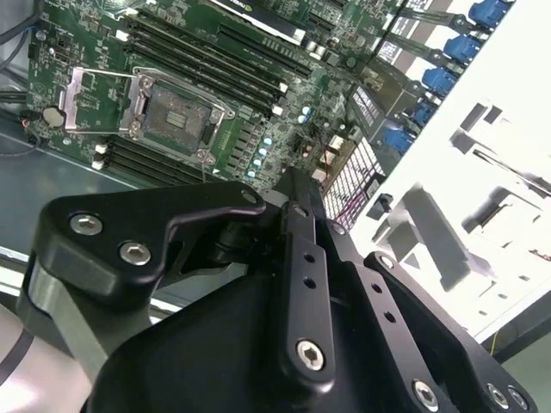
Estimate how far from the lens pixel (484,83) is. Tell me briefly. Its depth is about 17.1 centimeters.
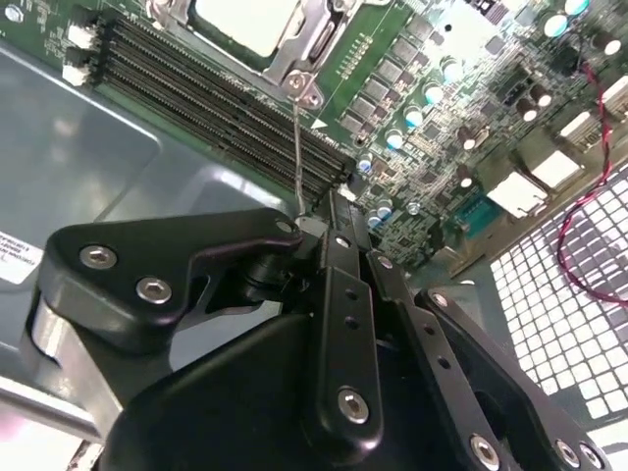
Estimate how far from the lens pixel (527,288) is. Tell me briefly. Its depth is about 17.1 centimeters.
